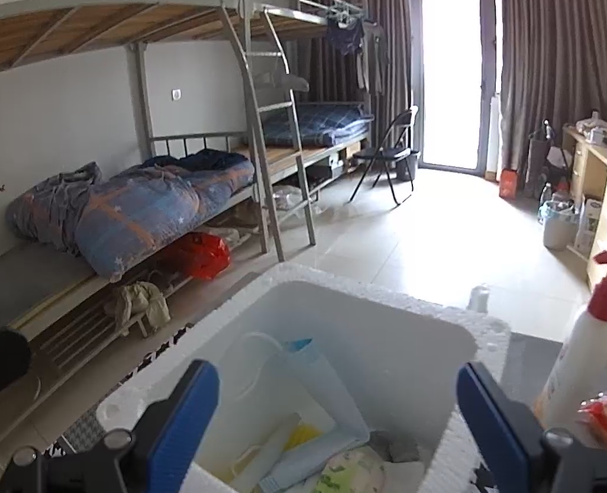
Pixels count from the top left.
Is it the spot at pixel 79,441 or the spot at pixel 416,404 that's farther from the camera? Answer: the spot at pixel 79,441
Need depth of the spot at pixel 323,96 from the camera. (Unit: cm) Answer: 377.0 cm
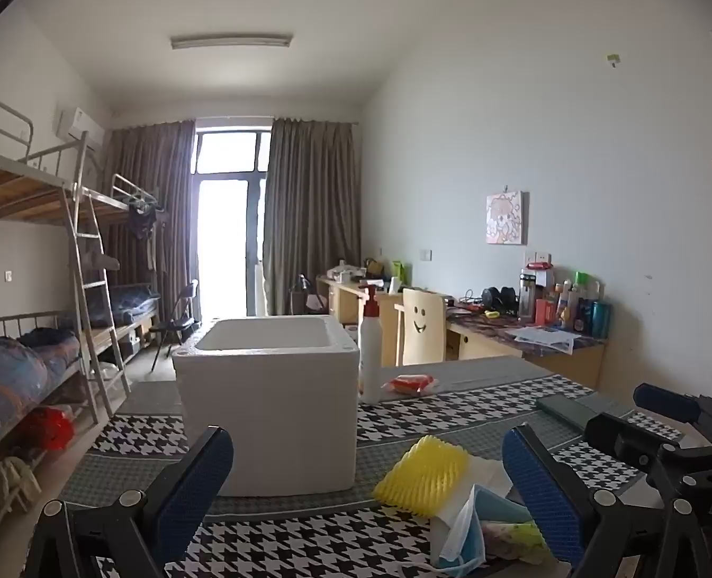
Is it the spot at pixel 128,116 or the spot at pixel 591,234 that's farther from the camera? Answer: the spot at pixel 128,116
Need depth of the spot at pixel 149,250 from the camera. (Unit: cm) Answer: 297.5 cm
